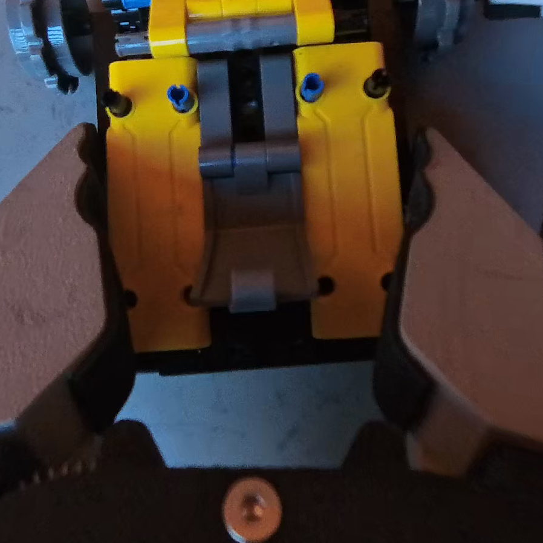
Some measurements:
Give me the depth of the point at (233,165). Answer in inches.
4.5 inches
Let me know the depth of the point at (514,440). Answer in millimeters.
67 millimeters
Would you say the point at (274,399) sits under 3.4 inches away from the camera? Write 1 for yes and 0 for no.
0
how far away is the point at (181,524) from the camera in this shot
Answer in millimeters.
55 millimeters
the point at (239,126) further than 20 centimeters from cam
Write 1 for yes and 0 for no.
0
